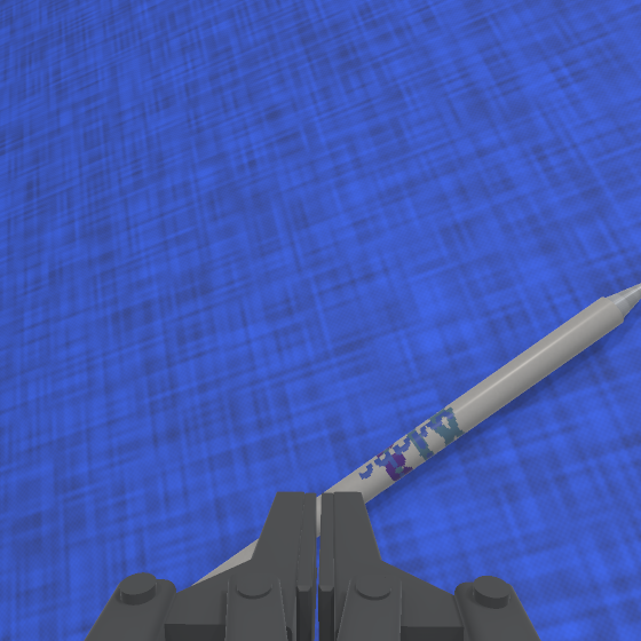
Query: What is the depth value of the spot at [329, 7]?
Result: 8.2 inches
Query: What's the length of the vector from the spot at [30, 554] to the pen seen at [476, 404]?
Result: 4.9 inches
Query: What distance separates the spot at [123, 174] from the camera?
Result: 8.1 inches
